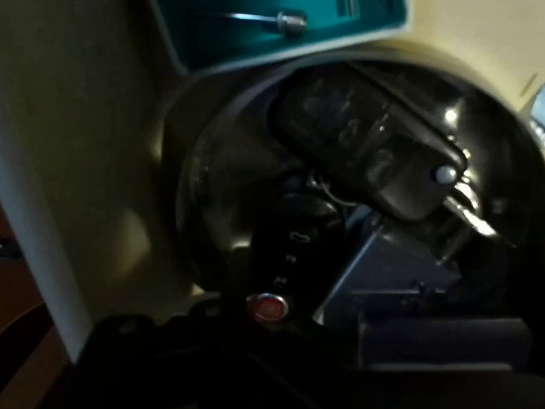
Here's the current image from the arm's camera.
By my estimate, the green box at 240,40 is 14.7 centimeters from the camera.
Between the bowl at 234,140 and point 87,264, the one that comes first in depth is point 87,264.
The camera sees point 36,103 at a depth of 10.8 centimeters.
Out of point 458,1 and point 164,143, closest to the camera is point 458,1.
For point 367,310 versus point 416,59, the deeper object is point 367,310.
Point 191,62 sits 14.6 centimeters from the camera.
